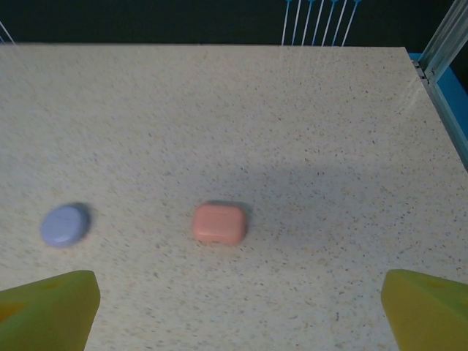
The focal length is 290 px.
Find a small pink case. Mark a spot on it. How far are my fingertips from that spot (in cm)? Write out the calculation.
Where the fingertips would meet: at (239, 284), depth ~ 9.3 cm
Small pink case: at (218, 223), depth ~ 31.3 cm
Forward = object depth - fingertip depth = 31.3 - 9.3 = 22.0 cm
Right of the fingertips ~ -2.0 cm
Down from the fingertips ~ 1.4 cm
Distance = sqrt(forward**2 + right**2 + down**2) = sqrt(22.0**2 + (-2.0)**2 + 1.4**2) = 22.1 cm
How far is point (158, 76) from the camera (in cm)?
47.7
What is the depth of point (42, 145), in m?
0.40
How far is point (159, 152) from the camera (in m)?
0.39
